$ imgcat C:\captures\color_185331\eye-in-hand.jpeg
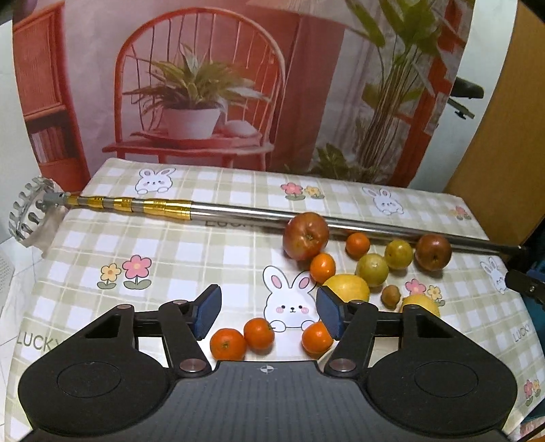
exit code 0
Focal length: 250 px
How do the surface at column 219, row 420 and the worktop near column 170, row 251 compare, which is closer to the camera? surface at column 219, row 420
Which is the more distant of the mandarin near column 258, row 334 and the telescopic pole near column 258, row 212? telescopic pole
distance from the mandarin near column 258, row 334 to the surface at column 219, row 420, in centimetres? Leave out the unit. 21.6
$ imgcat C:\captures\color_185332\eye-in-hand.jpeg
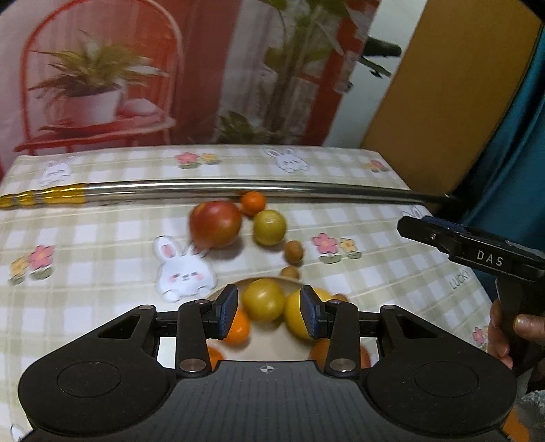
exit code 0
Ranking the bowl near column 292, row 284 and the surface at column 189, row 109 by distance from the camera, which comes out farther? surface at column 189, row 109
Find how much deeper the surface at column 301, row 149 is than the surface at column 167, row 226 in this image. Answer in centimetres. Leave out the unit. 23.3
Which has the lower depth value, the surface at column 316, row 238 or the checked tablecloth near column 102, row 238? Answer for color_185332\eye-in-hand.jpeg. checked tablecloth near column 102, row 238
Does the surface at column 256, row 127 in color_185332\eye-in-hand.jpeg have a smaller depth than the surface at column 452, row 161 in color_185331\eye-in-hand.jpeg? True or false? True.
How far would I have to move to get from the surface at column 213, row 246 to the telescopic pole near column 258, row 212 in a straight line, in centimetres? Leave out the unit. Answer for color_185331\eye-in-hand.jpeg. 8.2
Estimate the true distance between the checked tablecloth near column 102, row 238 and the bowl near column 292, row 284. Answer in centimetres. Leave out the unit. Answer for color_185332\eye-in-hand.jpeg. 25.2
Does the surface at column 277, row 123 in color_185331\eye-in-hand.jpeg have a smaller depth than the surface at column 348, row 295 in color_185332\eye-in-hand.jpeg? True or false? False.
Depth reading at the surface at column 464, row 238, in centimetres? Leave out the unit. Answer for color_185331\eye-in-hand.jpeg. 40.6
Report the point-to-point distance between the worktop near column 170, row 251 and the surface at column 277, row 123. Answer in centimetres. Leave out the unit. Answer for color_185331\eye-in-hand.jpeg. 43.7
